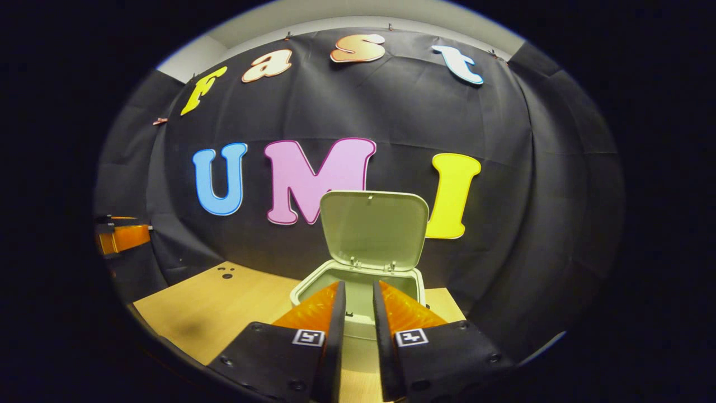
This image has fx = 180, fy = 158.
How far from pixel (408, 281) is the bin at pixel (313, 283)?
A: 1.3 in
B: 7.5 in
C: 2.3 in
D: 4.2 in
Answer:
B
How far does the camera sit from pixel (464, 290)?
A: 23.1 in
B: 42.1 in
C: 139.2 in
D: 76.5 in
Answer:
A
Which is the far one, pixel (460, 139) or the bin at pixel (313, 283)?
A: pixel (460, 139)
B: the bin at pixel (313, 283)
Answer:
A
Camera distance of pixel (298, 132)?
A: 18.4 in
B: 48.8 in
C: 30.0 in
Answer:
A
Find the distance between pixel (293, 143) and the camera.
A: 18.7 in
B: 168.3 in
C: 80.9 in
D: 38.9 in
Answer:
A
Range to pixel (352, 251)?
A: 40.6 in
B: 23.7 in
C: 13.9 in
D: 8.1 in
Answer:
C
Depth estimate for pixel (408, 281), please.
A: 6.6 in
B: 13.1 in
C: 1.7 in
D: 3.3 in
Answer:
B
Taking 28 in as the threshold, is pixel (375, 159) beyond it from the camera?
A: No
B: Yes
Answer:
A
